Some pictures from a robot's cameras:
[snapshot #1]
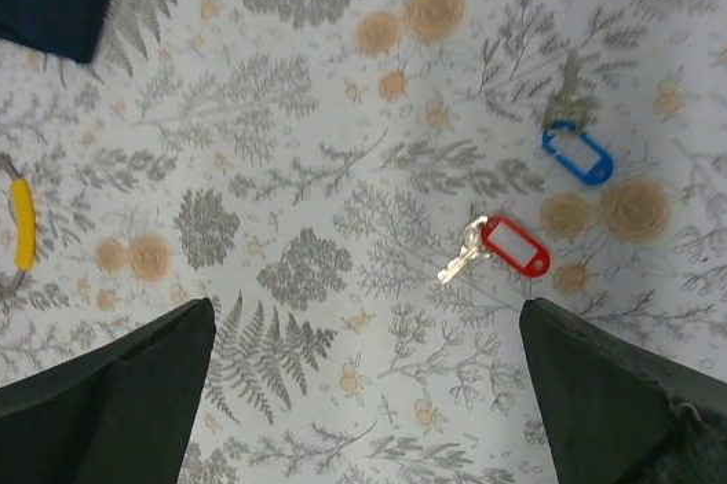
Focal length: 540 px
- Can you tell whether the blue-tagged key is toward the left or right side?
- right
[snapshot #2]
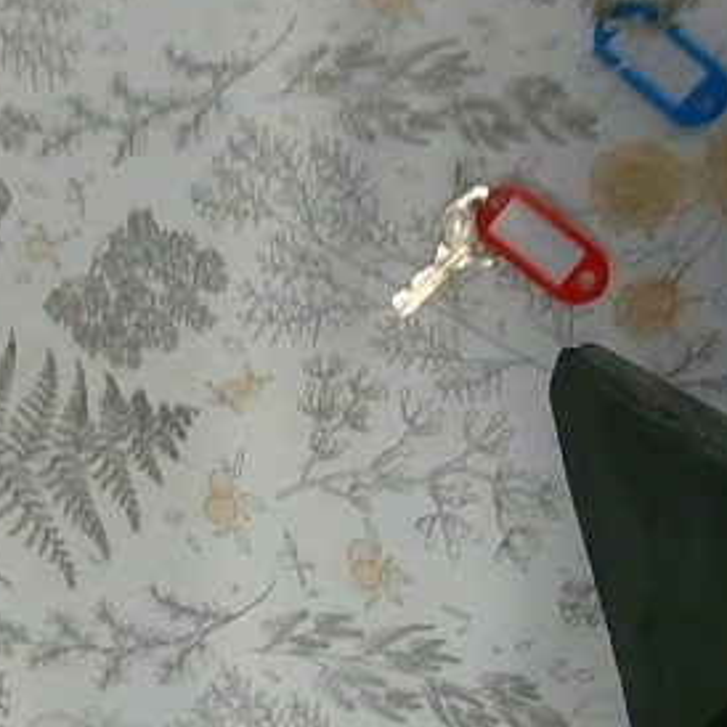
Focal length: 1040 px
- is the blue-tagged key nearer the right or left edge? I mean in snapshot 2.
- right
